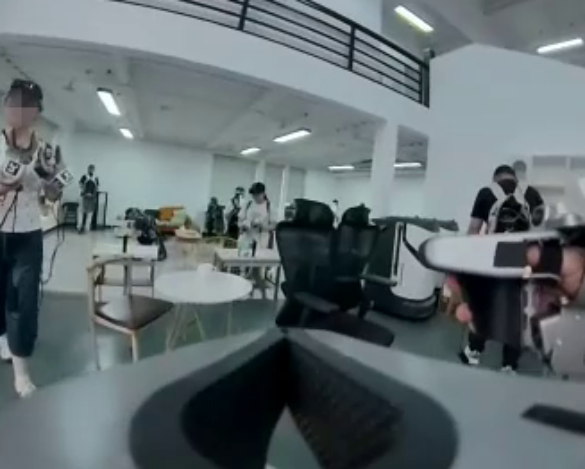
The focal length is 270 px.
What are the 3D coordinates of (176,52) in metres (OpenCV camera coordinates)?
(-1.080, -1.657, 2.030)

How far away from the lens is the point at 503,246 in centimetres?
16.5

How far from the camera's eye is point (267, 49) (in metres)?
2.410

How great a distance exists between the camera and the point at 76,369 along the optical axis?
1.412m

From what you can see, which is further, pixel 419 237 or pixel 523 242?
pixel 419 237

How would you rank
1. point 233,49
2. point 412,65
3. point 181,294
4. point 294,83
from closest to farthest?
point 181,294
point 233,49
point 294,83
point 412,65

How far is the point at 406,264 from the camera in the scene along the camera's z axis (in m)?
2.682

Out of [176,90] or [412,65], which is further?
[412,65]

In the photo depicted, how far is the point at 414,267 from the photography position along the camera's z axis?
264.4 centimetres

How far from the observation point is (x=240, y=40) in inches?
89.25

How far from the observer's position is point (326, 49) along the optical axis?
9.490 feet

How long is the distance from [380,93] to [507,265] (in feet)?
12.146

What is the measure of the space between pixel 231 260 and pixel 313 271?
1296 mm

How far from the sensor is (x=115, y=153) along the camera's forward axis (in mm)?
5658

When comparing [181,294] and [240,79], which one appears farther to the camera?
[240,79]

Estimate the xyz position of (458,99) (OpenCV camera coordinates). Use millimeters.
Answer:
(2418, -1887, 3229)

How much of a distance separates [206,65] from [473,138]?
3417 mm

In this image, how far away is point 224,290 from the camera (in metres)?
1.298

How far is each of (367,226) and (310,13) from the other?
9.121ft

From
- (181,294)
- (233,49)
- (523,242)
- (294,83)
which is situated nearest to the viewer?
(523,242)

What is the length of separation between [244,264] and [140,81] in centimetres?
285.6

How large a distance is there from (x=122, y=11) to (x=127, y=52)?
40.2cm

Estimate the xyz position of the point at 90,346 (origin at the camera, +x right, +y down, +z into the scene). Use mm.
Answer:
(-1484, 871, 1682)
